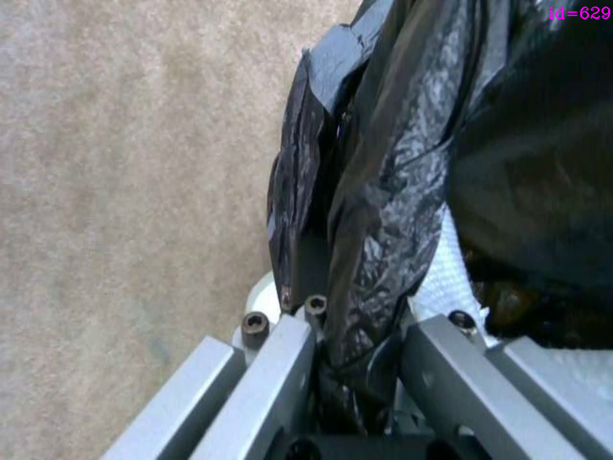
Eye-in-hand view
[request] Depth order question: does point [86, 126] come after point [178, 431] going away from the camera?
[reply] Yes
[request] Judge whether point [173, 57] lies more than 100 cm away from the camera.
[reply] No
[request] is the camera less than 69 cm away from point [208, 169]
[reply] Yes
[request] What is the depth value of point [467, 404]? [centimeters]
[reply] It's about 7.1 cm away.
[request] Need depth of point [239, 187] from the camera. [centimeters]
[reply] About 45.2 cm.
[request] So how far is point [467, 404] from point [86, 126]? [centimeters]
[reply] Around 43.6 cm, point to point.
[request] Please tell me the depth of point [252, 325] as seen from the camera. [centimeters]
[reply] It's about 9.9 cm away.
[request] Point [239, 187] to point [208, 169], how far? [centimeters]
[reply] About 4.7 cm, straight-line.
